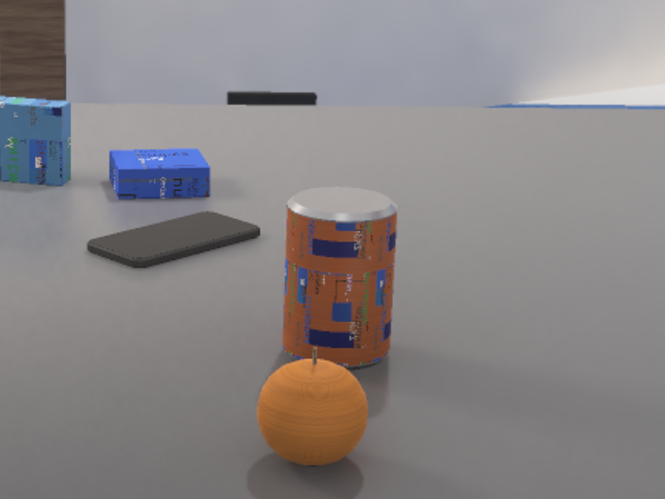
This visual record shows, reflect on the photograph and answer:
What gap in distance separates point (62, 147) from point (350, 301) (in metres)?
0.507

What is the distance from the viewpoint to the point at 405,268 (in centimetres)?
138.1

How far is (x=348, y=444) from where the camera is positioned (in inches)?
39.24

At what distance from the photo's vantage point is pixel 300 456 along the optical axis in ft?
3.261

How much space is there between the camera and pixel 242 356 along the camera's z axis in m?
1.179

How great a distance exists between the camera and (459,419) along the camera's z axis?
109.2cm

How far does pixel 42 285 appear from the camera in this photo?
4.274 ft

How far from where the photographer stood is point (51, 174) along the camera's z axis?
1569mm

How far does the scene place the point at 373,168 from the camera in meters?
1.678

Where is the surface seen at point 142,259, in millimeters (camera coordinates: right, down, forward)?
(-149, 8, 1351)

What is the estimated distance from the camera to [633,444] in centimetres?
106.8

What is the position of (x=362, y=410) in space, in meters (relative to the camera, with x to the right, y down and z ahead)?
(0.017, 0.093, 1.000)

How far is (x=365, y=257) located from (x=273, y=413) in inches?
7.09

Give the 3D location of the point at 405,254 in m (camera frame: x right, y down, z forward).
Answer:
(0.060, 0.004, 1.417)

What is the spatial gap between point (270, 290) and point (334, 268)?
0.187 m
